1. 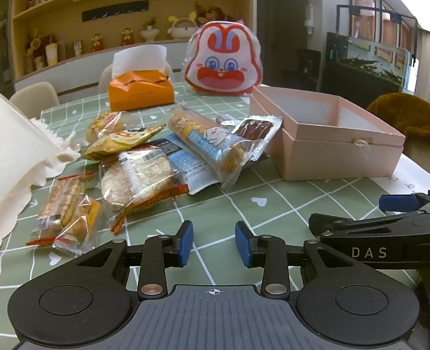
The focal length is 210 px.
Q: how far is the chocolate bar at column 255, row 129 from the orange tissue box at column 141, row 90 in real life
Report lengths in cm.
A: 32.4
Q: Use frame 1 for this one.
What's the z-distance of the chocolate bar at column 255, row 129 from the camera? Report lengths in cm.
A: 23.8
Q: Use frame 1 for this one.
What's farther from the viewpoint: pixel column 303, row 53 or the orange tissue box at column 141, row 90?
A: pixel column 303, row 53
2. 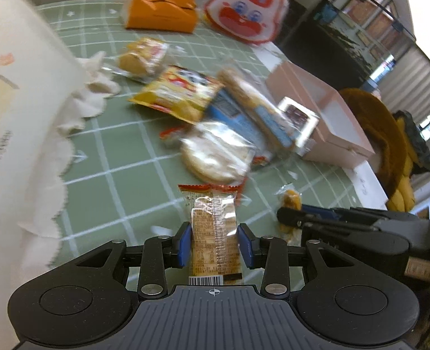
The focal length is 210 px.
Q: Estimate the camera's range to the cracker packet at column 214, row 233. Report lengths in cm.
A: 14.0
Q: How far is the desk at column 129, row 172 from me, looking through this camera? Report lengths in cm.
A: 19.0
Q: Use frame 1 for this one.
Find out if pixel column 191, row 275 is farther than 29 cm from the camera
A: No.
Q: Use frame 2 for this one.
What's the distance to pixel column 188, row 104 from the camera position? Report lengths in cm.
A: 22.3
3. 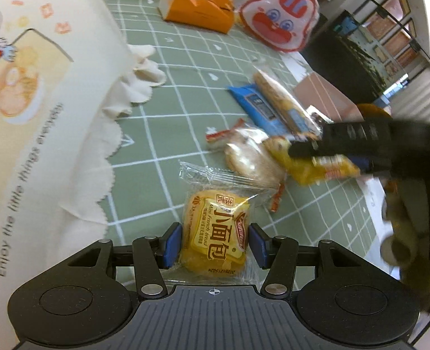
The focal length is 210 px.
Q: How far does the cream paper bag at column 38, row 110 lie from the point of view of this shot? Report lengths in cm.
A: 9.4
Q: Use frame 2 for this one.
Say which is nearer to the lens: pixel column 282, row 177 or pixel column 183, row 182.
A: pixel column 183, row 182
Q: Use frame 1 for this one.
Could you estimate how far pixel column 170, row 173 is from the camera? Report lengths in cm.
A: 20.1
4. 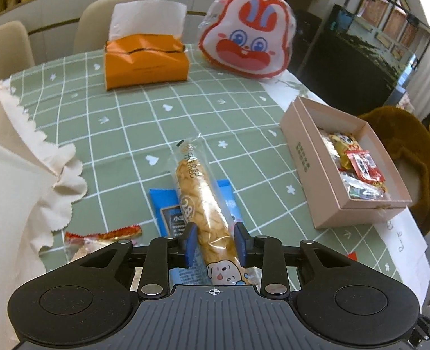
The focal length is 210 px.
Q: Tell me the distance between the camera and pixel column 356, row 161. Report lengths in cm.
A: 29.9
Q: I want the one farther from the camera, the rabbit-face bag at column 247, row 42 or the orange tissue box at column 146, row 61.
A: rabbit-face bag
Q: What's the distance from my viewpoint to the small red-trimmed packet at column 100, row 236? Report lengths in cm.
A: 16.9
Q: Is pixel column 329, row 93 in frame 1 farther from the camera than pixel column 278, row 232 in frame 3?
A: Yes.
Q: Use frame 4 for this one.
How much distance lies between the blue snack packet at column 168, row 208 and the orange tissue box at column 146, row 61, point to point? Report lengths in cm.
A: 25.8
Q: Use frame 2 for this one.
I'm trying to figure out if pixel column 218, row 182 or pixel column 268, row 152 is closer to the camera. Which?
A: pixel column 218, row 182
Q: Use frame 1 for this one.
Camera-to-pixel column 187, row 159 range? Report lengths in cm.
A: 23.4
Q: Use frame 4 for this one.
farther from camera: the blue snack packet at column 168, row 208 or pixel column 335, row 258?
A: blue snack packet at column 168, row 208
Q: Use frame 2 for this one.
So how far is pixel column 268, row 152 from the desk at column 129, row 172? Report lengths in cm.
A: 17.5
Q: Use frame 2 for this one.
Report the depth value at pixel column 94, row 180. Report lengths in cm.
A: 17.0
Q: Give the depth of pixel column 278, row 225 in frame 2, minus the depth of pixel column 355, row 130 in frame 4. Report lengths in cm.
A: -13.4
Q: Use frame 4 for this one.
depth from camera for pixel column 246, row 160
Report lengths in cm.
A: 28.7
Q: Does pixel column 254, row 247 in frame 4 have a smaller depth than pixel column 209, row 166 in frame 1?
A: Yes.
